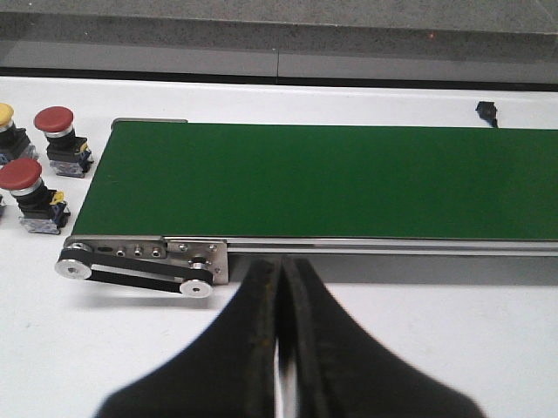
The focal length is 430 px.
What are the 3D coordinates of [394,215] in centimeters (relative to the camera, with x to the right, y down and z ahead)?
(10.0, 2.3, 37.5)

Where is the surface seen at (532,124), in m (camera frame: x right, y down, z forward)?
(0.343, -0.088, 0.586)

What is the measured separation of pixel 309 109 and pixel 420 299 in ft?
0.984

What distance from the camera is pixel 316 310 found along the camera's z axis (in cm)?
8.5

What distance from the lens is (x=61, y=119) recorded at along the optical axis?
1.435 ft

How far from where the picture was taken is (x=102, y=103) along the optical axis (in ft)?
1.896

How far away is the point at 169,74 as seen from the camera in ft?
2.036

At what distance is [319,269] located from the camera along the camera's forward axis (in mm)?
427

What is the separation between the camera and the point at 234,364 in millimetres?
66

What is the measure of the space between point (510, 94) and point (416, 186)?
343mm

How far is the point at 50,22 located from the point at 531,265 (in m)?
0.632

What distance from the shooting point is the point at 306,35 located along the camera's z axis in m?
0.568

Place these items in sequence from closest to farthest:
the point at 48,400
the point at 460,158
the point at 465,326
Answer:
the point at 48,400
the point at 465,326
the point at 460,158

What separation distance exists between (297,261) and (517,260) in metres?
0.404

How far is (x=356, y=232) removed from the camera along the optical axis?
14.25 inches

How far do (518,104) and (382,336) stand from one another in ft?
1.414

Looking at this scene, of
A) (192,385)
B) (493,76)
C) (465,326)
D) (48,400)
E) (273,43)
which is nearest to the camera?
(192,385)

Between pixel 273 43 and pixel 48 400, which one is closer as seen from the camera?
pixel 48 400

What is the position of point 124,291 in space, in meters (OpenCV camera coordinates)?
(-0.142, 0.093, 0.392)

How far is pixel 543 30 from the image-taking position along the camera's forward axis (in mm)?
570

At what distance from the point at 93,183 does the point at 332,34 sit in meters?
0.358

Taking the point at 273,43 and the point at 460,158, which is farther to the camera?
the point at 273,43

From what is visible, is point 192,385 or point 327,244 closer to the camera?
point 192,385
